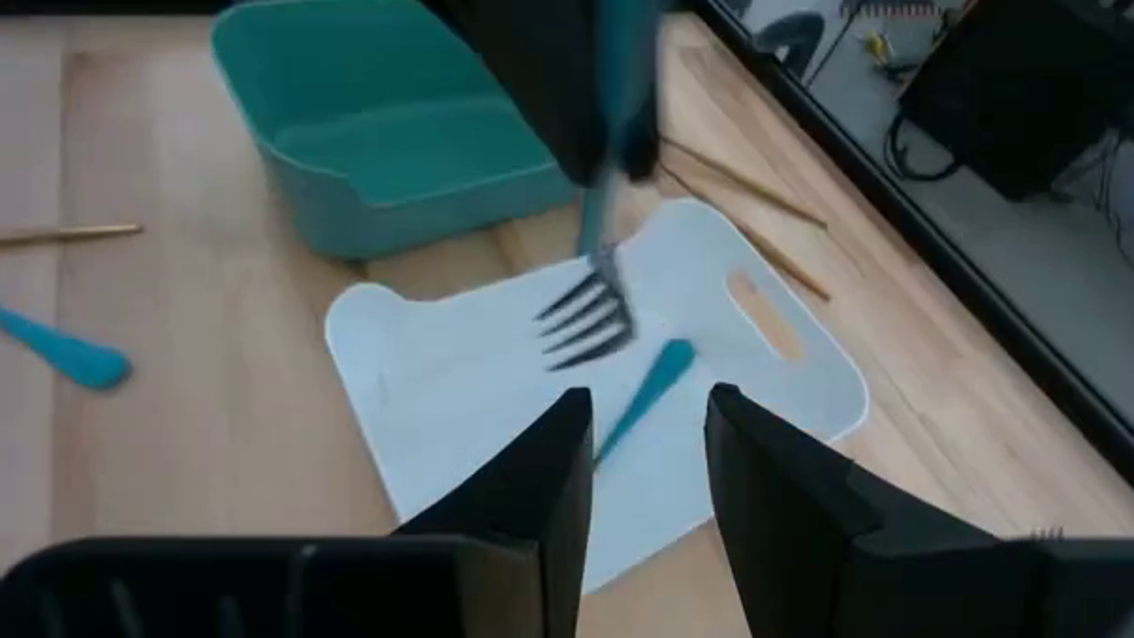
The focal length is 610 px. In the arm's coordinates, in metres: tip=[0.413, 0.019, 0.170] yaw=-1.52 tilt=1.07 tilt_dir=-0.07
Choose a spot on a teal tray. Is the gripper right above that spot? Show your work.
Teal tray: at (407, 157)
Going straight down, the gripper lands at: (531, 635)
Offset right in the picture ~ -0.103 m
Offset up in the picture ~ 0.272 m
Picture right, in the arm's axes = (cos(yaw), sin(yaw)) = (cos(-1.52), sin(-1.52)) = (0.051, -0.999)
Picture up, in the arm's axes = (-sin(yaw), cos(yaw)) = (0.999, 0.051)
Move = offset right * picture right + offset up * picture up = -0.103 * (0.051, -0.999) + 0.272 * (0.999, 0.051) = (0.266, 0.117) m
Goal = tip + move = (0.413, 0.019) + (0.266, 0.117) = (0.679, 0.136) m
Length of the move = sqrt(0.266**2 + 0.117**2) = 0.291 m
Lined up (within 0.02 m)? 0.291 >= 0.02, so no
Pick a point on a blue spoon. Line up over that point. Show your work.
Blue spoon: at (89, 364)
Going straight down, the gripper lands at: (531, 635)
Offset right in the picture ~ -0.205 m
Offset up in the picture ~ 0.096 m
Picture right, in the arm's axes = (cos(yaw), sin(yaw)) = (cos(-1.52), sin(-1.52)) = (0.051, -0.999)
Picture up, in the arm's axes = (-sin(yaw), cos(yaw)) = (0.999, 0.051)
Move = offset right * picture right + offset up * picture up = -0.205 * (0.051, -0.999) + 0.096 * (0.999, 0.051) = (0.085, 0.210) m
Goal = tip + move = (0.413, 0.019) + (0.085, 0.210) = (0.498, 0.229) m
Length of the move = sqrt(0.085**2 + 0.210**2) = 0.227 m
Lined up before moving (within 0.02 m)? 0.227 >= 0.02, so no
